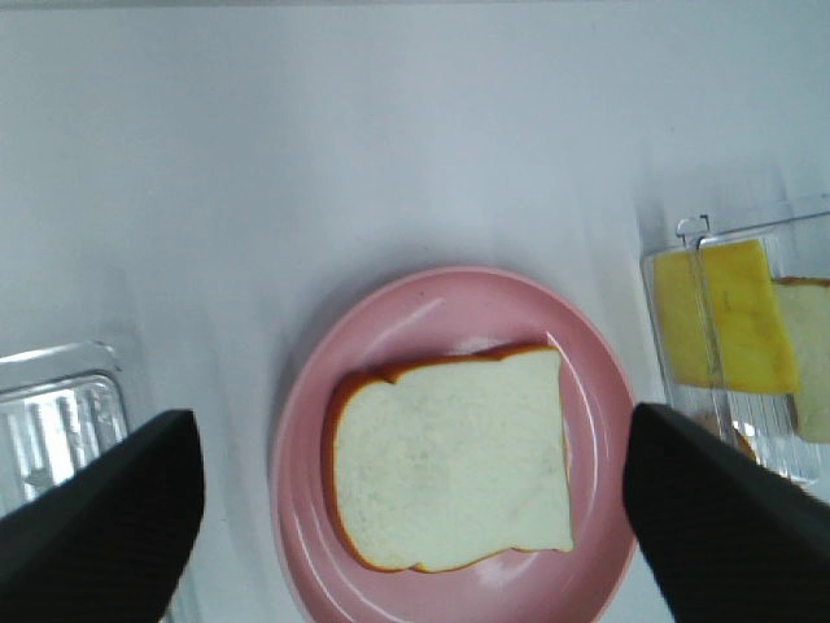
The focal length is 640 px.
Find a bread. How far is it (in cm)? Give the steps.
Location: (445, 476)
Edges: (324, 481), (563, 447)
Apparent size = sqrt((563 - 324)^2 + (481 - 447)^2) = 241 px
True size ≈ 12.7 cm
Distance = focal length * true size / apparent size = 640 * 12.7 / 241 = 33.7 cm
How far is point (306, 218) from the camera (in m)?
0.330
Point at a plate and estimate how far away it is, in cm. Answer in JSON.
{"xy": [450, 310], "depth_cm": 34.7}
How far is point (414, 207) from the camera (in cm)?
35.3
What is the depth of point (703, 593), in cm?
9.5
